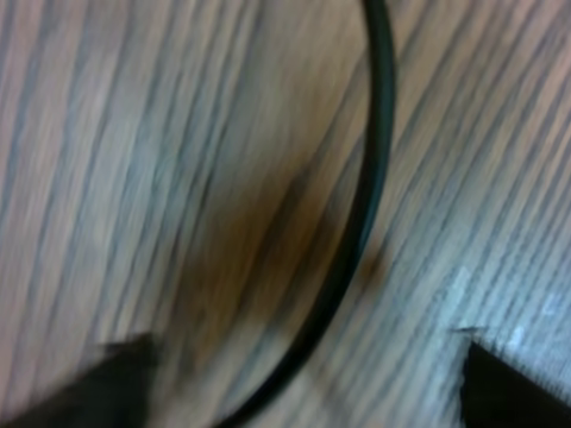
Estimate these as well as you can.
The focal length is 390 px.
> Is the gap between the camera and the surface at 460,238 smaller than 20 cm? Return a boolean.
true
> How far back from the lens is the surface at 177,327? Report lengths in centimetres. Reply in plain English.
From the lens, the surface at 177,327 is about 12.3 cm away.
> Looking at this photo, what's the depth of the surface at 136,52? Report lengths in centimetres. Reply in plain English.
The camera depth at the surface at 136,52 is 10.8 cm.
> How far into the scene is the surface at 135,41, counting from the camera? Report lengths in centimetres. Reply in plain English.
The depth of the surface at 135,41 is 10.7 cm.
